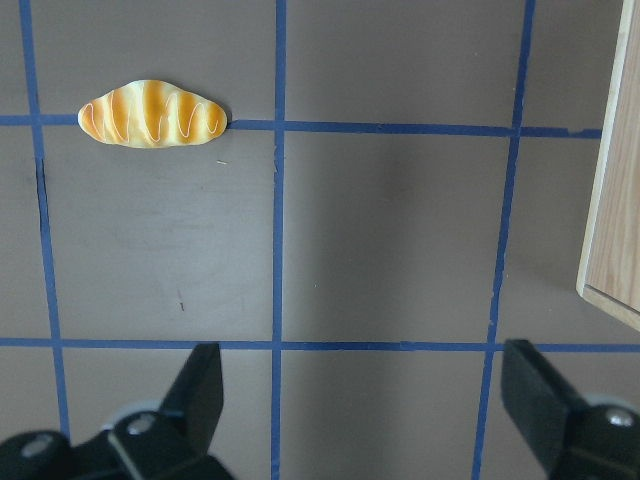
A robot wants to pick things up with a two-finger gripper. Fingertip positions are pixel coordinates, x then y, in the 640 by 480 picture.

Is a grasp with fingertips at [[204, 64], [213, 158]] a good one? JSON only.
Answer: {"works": false, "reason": "off_balance"}

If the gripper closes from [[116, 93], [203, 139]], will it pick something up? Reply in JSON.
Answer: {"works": false, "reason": "finger_hits_object"}

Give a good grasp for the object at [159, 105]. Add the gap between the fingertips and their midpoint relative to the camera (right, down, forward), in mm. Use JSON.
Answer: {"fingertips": [[152, 72], [162, 159]], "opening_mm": 80, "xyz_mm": [-155, -118, 437]}

